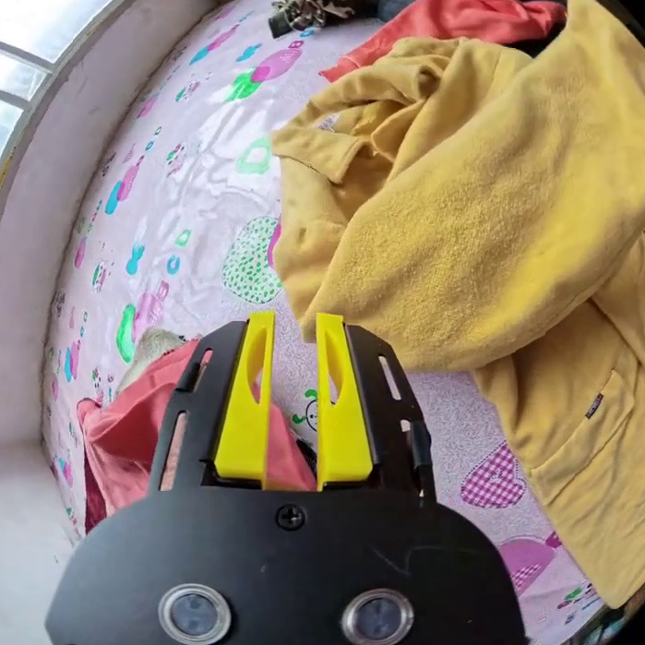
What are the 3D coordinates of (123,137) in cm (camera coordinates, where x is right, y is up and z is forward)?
(-82.7, 81.5, 72.1)

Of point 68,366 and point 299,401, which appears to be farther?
point 68,366

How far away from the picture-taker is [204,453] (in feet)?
0.20

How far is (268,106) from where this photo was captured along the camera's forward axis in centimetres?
40.9

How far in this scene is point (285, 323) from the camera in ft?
1.13

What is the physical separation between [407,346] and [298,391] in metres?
0.18

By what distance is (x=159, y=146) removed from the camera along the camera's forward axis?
561 mm

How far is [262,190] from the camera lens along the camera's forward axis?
15.23 inches

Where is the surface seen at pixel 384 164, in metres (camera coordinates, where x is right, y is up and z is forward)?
(0.083, 0.197, 0.290)

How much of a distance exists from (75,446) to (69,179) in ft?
4.00

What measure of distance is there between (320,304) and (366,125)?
0.911ft

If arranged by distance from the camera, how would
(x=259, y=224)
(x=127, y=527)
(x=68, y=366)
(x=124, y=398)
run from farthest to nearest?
(x=68, y=366) > (x=259, y=224) > (x=124, y=398) > (x=127, y=527)

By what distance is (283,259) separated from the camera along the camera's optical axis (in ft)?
0.87

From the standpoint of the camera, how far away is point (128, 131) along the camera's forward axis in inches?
27.84

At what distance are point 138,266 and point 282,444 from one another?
0.55 m

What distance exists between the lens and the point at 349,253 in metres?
0.20

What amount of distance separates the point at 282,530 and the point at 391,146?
35.0 cm

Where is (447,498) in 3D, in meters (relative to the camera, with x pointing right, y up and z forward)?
(0.152, -0.202, 0.245)

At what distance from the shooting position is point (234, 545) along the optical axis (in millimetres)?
39

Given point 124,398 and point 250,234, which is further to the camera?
point 250,234

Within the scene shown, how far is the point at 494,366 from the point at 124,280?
75.6 centimetres

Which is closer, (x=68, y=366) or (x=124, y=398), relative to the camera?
(x=124, y=398)

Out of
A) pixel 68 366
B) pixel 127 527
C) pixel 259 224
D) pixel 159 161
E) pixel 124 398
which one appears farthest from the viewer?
pixel 68 366
